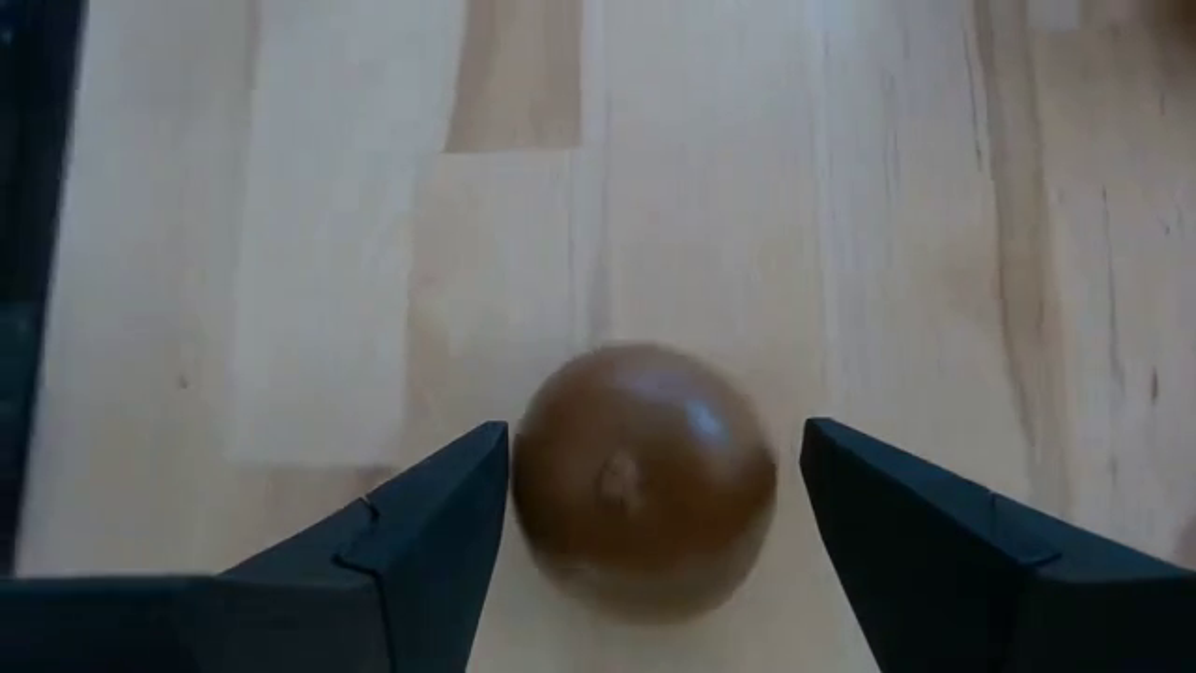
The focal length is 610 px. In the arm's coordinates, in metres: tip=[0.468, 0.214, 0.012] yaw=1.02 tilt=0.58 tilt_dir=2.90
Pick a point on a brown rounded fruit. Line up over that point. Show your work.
Brown rounded fruit: at (645, 475)
Spot straight below the gripper: (668, 438)
Error right in the image: about -0.001 m
Error up in the image: about -0.006 m
Image right, in the arm's axes = (cos(yaw), sin(yaw)) = (cos(1.02), sin(1.02)) = (0.523, 0.852)
Image up, in the arm's axes = (-sin(yaw), cos(yaw)) = (-0.852, 0.523)
Move = error right * image right + error up * image up = -0.001 * (0.523, 0.852) + (-0.006) * (-0.852, 0.523) = (0.005, -0.004) m
Goal = tip + move = (0.468, 0.214) + (0.005, -0.004) = (0.473, 0.210) m
Distance to move = sqrt(0.005^2 + (-0.004)^2) = 0.006 m
Lined up already (within 0.02 m)? 0.006 < 0.02, so yes
